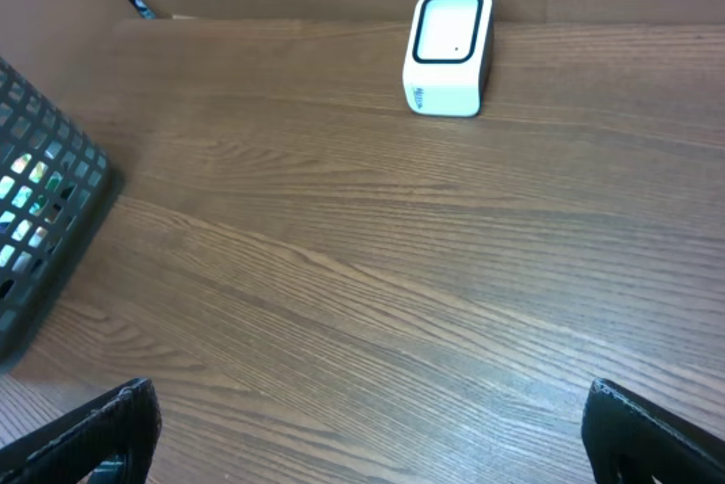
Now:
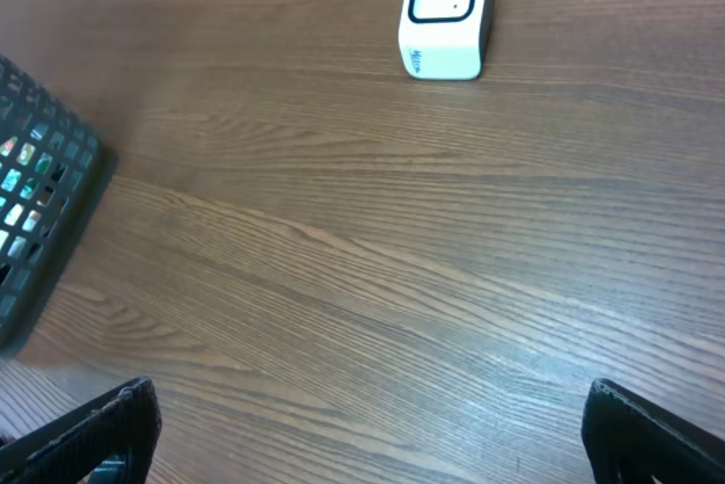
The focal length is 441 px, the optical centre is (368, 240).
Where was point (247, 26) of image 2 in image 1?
[257, 58]
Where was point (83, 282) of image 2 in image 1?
[83, 300]
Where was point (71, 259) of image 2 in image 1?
[72, 276]
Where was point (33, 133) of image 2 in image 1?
[46, 152]
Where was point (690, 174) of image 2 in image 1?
[675, 212]
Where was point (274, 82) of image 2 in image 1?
[281, 112]
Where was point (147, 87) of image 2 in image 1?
[157, 112]
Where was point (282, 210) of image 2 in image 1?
[285, 235]
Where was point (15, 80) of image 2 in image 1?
[33, 102]
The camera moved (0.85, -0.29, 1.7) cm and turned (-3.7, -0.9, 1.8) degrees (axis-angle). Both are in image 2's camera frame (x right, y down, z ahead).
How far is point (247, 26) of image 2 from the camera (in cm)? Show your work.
In image 1: (257, 58)
Lens distortion: small
With the camera's turn undone = (257, 58) rotated by (3.7, 0.9, -1.8) degrees = (255, 28)
Disparity in x = 255 - 247 = 8 px, too small to triangulate
Estimated depth ≈ 68.7 cm
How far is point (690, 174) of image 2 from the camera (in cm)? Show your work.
In image 1: (675, 212)
Lens distortion: small
With the camera's turn undone = (675, 212) rotated by (3.7, 0.9, -1.8) degrees = (686, 173)
Disparity in x = 686 - 690 = -4 px, too small to triangulate
Estimated depth ≈ 38.0 cm
